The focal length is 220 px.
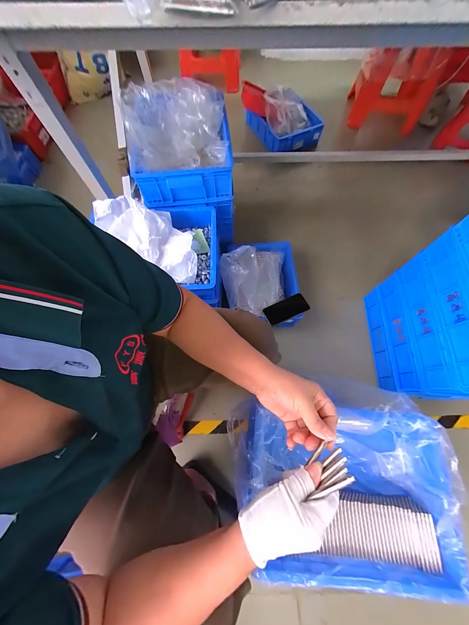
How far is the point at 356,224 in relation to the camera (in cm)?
132.4

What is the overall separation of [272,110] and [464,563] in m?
1.797

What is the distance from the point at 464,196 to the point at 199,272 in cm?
156.6

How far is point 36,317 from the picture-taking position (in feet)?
0.511

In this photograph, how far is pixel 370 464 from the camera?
1.788 feet

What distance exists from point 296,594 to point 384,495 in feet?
1.395

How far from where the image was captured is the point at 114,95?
2.111 feet

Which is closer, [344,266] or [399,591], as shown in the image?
[399,591]

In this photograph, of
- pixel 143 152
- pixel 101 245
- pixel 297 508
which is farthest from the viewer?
pixel 143 152

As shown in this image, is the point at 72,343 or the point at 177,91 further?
the point at 177,91

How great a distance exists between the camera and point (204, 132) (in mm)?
672

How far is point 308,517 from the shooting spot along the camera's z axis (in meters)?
0.234

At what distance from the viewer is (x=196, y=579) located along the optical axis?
238 millimetres

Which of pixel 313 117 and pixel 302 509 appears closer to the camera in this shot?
pixel 302 509

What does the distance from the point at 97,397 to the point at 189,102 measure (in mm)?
853

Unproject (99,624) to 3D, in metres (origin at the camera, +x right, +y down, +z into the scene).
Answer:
(-0.144, 0.333, 0.231)

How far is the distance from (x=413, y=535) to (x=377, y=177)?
1.431 m

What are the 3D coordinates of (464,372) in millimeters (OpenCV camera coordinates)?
(542, 142, 510)

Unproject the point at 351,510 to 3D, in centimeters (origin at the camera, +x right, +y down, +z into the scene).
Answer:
(25.6, 43.4, 47.2)

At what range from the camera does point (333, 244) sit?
1.398 m

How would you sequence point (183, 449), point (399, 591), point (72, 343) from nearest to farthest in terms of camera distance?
point (72, 343) → point (399, 591) → point (183, 449)

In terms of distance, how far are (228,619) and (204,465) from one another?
452mm

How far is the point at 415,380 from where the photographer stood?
656 millimetres
